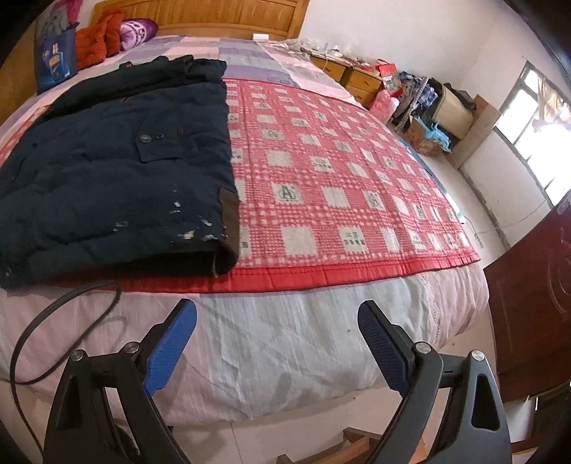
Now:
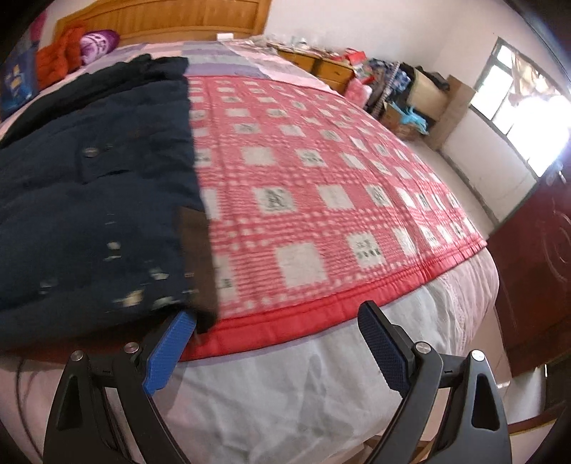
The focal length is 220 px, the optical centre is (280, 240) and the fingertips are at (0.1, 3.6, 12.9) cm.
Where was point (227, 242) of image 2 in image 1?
[248, 218]
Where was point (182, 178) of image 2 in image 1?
[222, 170]
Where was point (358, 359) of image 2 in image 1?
[333, 316]
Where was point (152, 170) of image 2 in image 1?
[198, 161]
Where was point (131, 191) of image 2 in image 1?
[187, 173]
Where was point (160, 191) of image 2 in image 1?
[205, 176]
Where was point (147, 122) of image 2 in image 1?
[192, 121]
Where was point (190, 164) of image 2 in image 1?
[228, 160]
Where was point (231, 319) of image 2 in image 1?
[244, 269]
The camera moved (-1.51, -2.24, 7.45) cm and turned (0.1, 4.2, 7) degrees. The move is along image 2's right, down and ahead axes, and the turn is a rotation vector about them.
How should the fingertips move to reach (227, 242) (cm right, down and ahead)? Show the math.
In image 1: (248, 218)
Lens distortion: small
Without the rotation = (248, 218) rotated by (-0.1, -4.2, -7) degrees = (229, 223)
Shift in y = 223 − 242 = -19 px
Pixels from centre = 223 − 240 = -17 px
Depth = (focal length × move down − pixels from centre × move ahead) ÷ shift = (220 × (-2.24) − (-17) × 7.45) ÷ (-19) = (-492.8 − (-126.65)) ÷ (-19) = -366.15 ÷ (-19) = 19.3 cm
Right of the camera ≈ -4.8 cm
Down from the camera ≈ 0.1 cm
From the fingertips = (right, down, depth) − fingertips = (-4.8, 0.1, 19.3) − (0.1, 3.6, 12.9) = (-4.9, -3.5, 6.4) cm
Between the fingers? no
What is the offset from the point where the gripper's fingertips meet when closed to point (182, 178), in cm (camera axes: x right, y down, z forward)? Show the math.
In image 1: (222, 170)
Lens distortion: too large to triangulate
Depth by eye ≈ 17.0 cm
Right of the camera ≈ -8.4 cm
Down from the camera ≈ -5.3 cm
From the fingertips = (right, down, depth) − fingertips = (-8.4, -5.3, 17.0) − (0.1, 3.6, 12.9) = (-8.5, -8.9, 4.1) cm
Between the fingers? no
